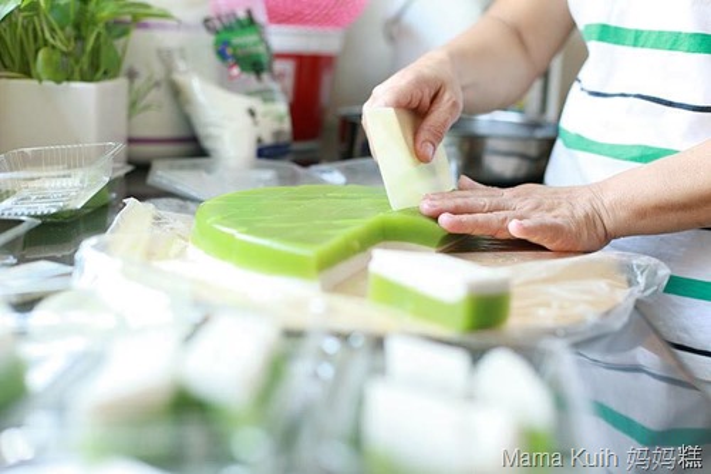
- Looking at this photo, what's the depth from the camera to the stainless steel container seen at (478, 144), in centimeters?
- around 171.3cm
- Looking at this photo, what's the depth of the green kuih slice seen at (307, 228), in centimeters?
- around 109.3cm
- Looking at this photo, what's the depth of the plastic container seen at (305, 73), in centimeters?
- around 191.2cm
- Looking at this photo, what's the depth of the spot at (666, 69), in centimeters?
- around 130.7cm
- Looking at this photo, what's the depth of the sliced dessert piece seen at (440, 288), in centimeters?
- around 94.6cm
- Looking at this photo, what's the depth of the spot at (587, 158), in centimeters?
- around 138.8cm
